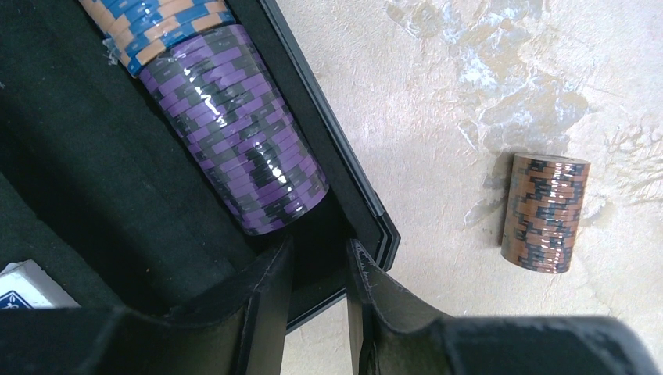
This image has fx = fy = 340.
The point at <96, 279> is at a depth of 126 mm.
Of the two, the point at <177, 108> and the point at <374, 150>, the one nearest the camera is the point at <177, 108>.
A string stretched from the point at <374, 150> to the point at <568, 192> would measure 112 mm.
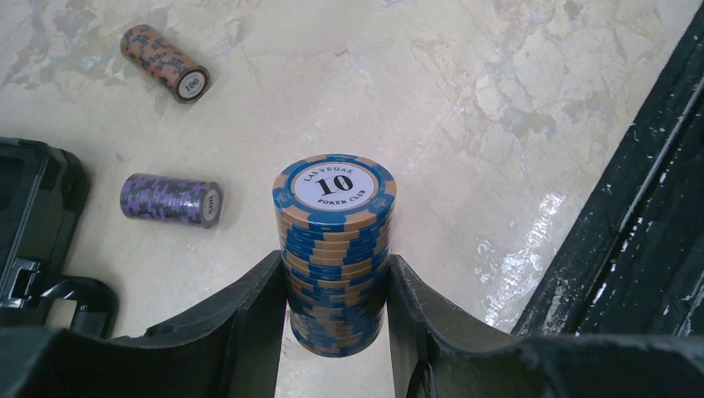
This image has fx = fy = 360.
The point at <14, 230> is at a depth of 263 mm.
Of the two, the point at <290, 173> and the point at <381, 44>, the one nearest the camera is the point at <290, 173>.
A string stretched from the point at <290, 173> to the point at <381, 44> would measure 263 mm.
